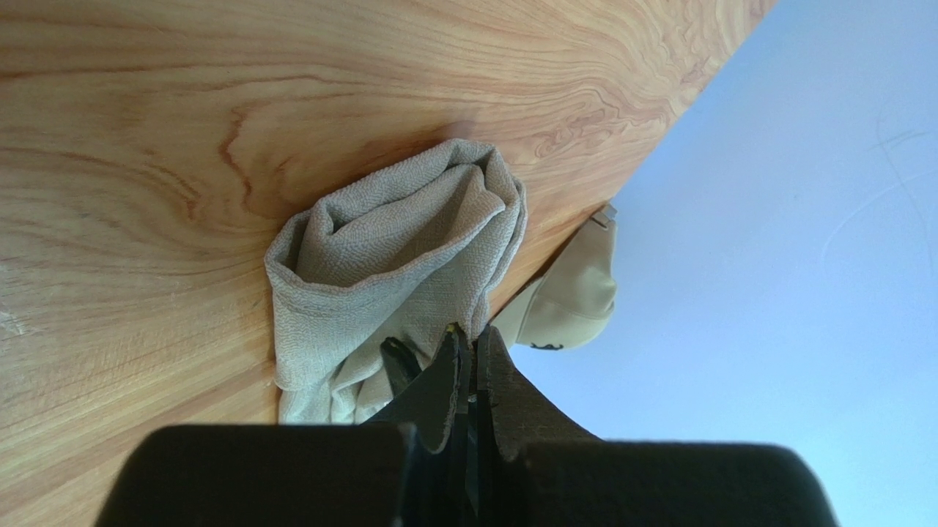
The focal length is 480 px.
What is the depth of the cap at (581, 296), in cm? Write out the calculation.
Actual span ≈ 9.9 cm
Edges: (550, 267), (608, 321)
Span in the image = √((608 − 550)² + (321 − 267)²) = 79 px
Depth = focal length × actual span / span in the image = 480 × 9.9 / 79 = 60.2 cm
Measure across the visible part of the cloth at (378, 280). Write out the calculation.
Actual span ≈ 9.5 cm
Edges: (276, 358), (515, 178)
Span in the image = √((515 − 276)² + (358 − 178)²) = 299 px
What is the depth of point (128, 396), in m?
0.12
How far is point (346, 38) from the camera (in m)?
0.09
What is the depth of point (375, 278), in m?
0.13
